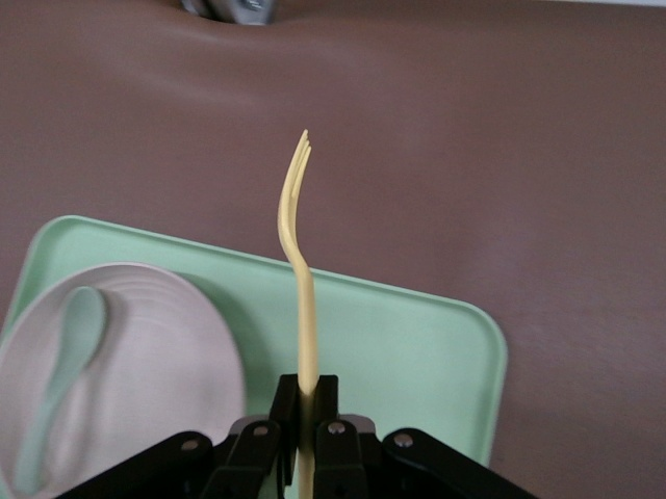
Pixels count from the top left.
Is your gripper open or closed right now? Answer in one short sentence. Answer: It's closed around the handle of a pale-yellow fork.
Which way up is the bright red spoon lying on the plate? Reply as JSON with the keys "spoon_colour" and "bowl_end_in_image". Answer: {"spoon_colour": "grey-green, not bright red", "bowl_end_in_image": "towards the top"}
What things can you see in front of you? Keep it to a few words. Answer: Fork, spoon, plate, green tray, brown surface
I'd like to know the distance between the pale-yellow fork at [287, 227] and the grey-green spoon at [62, 364]. Answer in centimeters. Answer: It comes to 23.8 cm.
Is the pale-yellow fork at [287, 227] further back in the scene than the grey-green spoon at [62, 364]? True or false? Answer: False.
